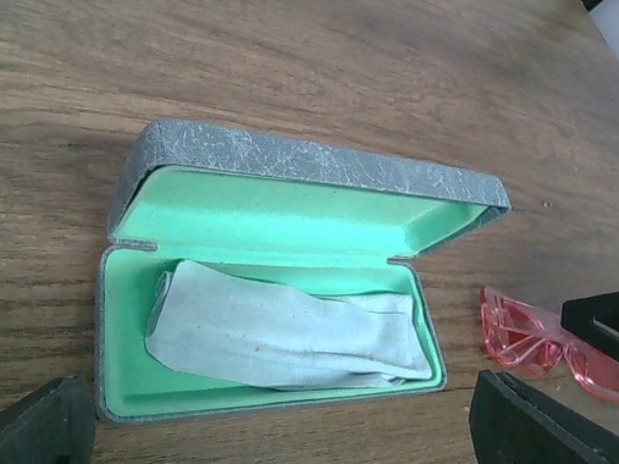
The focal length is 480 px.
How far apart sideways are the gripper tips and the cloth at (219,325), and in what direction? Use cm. Left by 2.6 centimeters
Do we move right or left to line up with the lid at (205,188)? Left
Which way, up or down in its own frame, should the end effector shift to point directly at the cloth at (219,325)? Down
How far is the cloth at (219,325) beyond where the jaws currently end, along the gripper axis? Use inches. Around 3.6 inches
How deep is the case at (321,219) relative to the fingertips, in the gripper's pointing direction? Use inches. Around 5.3 inches
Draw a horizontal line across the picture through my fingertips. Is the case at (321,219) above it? Yes
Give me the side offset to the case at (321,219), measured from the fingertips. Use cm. Right by 1.9 centimeters
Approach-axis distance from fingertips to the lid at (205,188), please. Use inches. Around 3.9 inches
